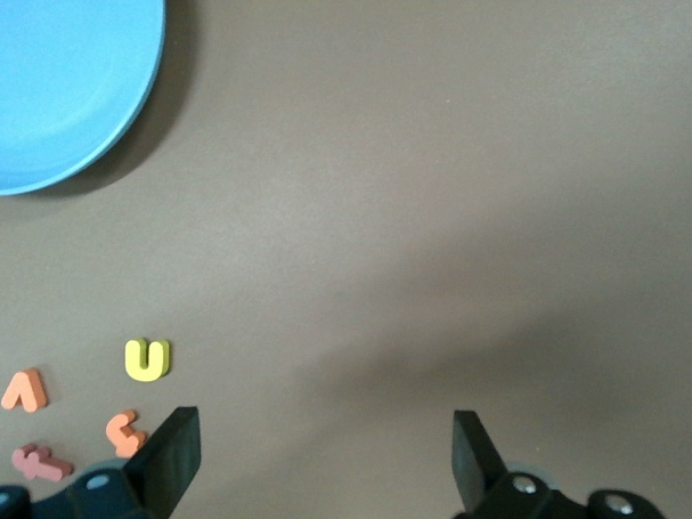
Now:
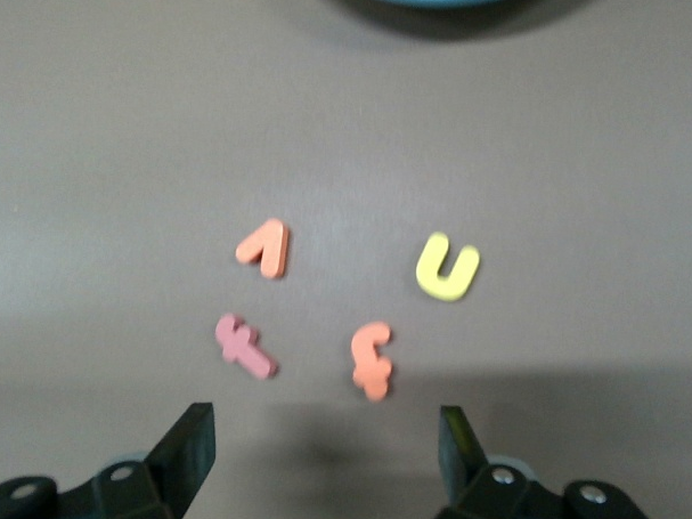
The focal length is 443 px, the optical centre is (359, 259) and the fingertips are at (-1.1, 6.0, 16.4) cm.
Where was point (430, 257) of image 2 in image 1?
[131, 357]
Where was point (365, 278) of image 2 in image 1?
[99, 385]
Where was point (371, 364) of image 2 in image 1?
[125, 441]
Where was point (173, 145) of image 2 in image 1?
out of view
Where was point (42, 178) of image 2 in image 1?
out of view
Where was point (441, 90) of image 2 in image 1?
[98, 230]
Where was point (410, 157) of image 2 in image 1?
[95, 288]
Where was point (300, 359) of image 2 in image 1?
[84, 456]
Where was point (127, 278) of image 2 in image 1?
out of view
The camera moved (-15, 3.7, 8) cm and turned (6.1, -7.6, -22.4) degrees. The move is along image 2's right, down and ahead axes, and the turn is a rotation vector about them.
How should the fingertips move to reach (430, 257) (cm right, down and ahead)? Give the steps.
Match in image 1: (131, 357)
Lens distortion: small
Without the rotation = (131, 357) rotated by (-6.1, 7.6, 22.4) degrees = (169, 319)
Parallax in x = 169 - 430 = -261 px
Pixels from centre = 169 - 359 = -190 px
Depth = (focal length · move right - pixels from centre · move ahead) / parallax = (443 · (-15) - (-190) · 8) / (-261) = (-6645 - (-1520)) / (-261) = -5125 / (-261) = 19.6 cm
Right of the camera = (x - centre x) · depth / focal length = (430 - 359) · 19.6 / 443 = 3.1 cm
Down from the camera = (y - centre y) · depth / focal length = (257 - 259) · 19.6 / 443 = -0.1 cm
From the fingertips = (right, down, depth) - fingertips = (3.1, -0.1, 19.6) - (-1.1, 6.0, 16.4) = (4.2, -6.1, 3.2) cm
Would closing now pinch that exact spot? no
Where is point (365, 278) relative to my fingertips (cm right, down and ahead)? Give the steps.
Match in image 1: (99, 385)
Lens distortion: small
Without the rotation = (99, 385) rotated by (-6.1, 7.6, 22.4) degrees = (132, 331)
Parallax in x = 132 - 365 = -233 px
Pixels from centre = 132 - 359 = -227 px
Depth = (focal length · move right - pixels from centre · move ahead) / parallax = (443 · (-15) - (-227) · 8) / (-233) = (-6645 - (-1816)) / (-233) = -4829 / (-233) = 20.7 cm
Right of the camera = (x - centre x) · depth / focal length = (365 - 359) · 20.7 / 443 = 0.3 cm
Down from the camera = (y - centre y) · depth / focal length = (278 - 259) · 20.7 / 443 = 0.9 cm
From the fingertips = (right, down, depth) - fingertips = (0.3, 0.9, 20.7) - (-1.1, 6.0, 16.4) = (1.4, -5.1, 4.3) cm
Would closing now pinch that exact spot? no
